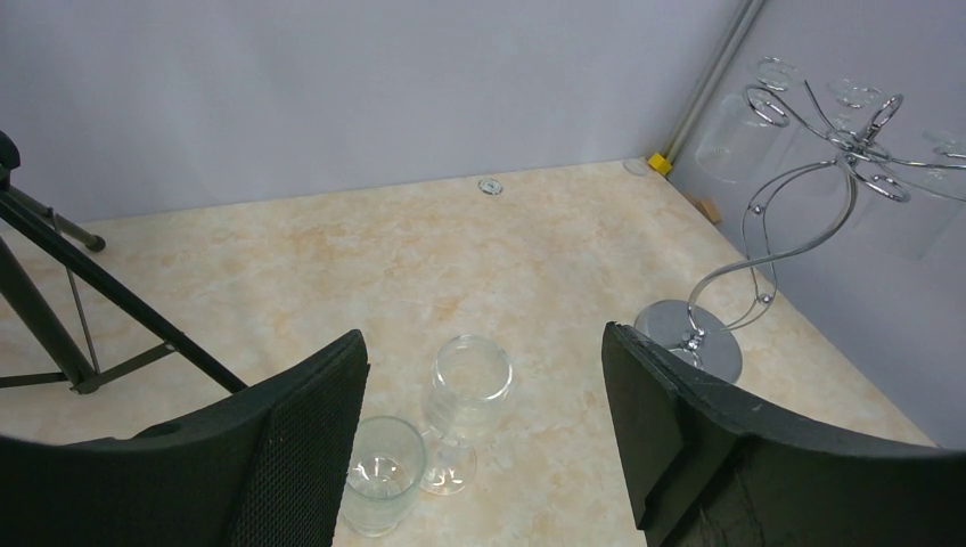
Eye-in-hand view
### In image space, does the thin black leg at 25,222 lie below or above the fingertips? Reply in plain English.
In the 2D image, the thin black leg at 25,222 is above the fingertips.

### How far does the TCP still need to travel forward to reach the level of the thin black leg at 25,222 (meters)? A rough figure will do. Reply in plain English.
The remaining forward travel before the fingers are even with the thin black leg at 25,222 is 0.14m.

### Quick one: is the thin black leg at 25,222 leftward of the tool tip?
yes

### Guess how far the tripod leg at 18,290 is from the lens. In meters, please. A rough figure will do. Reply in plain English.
The tripod leg at 18,290 lies at roughly 0.35m from the camera.

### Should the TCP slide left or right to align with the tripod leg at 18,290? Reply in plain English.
To reach the tripod leg at 18,290, the hand has to go left.

